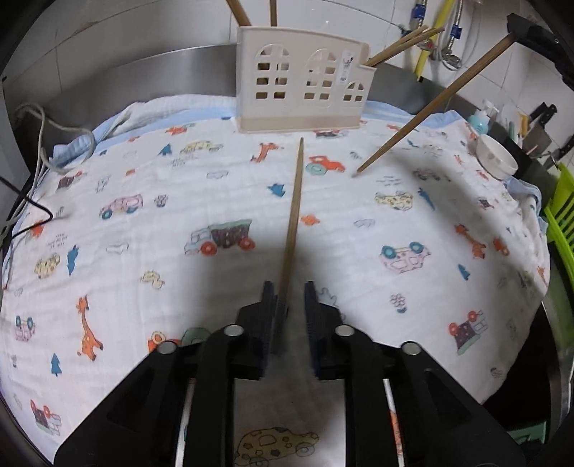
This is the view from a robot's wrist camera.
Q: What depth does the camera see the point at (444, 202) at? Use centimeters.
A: 22.7 cm
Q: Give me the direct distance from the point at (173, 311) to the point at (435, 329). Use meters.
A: 0.187 m
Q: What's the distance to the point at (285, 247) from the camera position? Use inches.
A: 6.4 in
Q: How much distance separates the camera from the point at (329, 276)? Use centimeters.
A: 15.1 cm
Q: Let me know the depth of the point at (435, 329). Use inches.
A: 5.1 in
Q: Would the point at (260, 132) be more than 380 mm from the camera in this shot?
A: no
